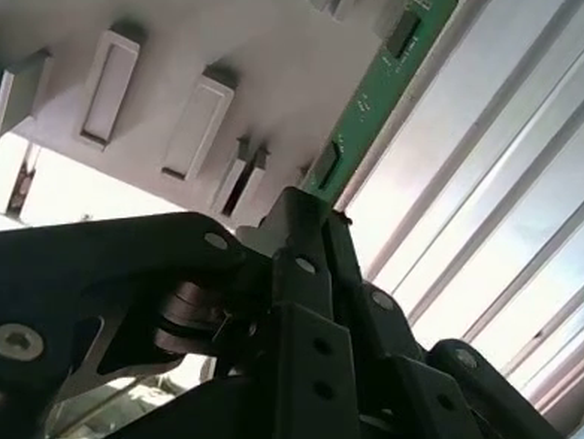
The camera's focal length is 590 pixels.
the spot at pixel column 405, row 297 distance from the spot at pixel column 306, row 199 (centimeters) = 21
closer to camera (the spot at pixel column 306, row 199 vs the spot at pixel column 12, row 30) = spot at pixel column 306, row 199
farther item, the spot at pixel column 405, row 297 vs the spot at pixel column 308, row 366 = spot at pixel column 405, row 297
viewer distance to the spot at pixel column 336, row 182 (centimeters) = 17
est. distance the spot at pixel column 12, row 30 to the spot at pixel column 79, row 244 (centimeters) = 23
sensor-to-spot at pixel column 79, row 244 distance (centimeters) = 9
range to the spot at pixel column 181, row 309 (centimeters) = 11
